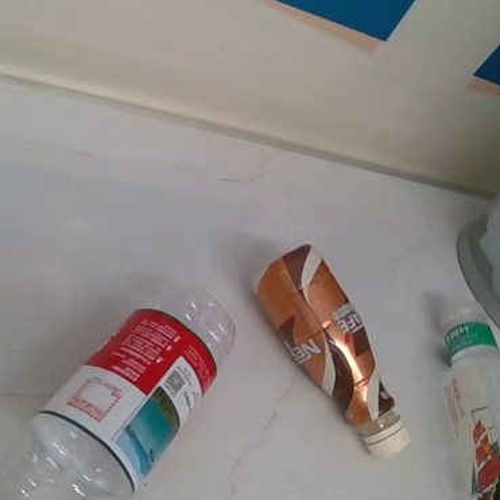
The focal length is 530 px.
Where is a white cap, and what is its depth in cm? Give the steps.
Position in the image: (386, 442)
Edge pixels: (369, 451), (406, 429)
Apparent span = √((406 − 369)² + (451 − 429)²) = 43 px
Actual span ≈ 3.1 cm
Distance from the camera = focal length × actual span / apparent span = 530 × 3.1 / 43 = 38.2 cm
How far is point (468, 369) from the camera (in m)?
0.433
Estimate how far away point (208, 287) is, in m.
0.422
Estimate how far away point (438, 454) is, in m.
0.423
